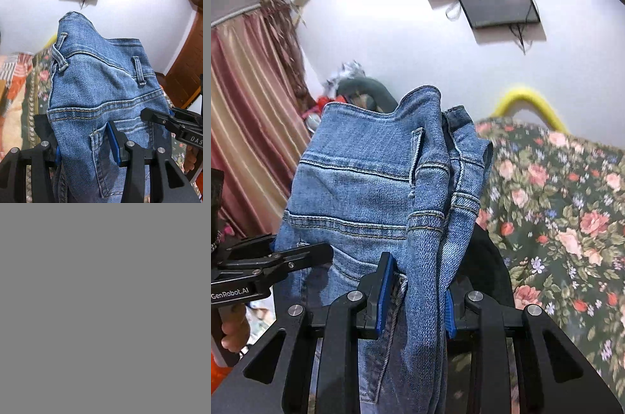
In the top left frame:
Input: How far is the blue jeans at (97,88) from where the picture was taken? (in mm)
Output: 102
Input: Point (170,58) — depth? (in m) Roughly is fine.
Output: 1.86
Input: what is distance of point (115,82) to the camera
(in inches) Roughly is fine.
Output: 5
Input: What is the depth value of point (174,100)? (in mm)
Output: 1767
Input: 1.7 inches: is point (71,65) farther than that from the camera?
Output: Yes
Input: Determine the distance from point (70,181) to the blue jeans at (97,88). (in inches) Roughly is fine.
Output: 4
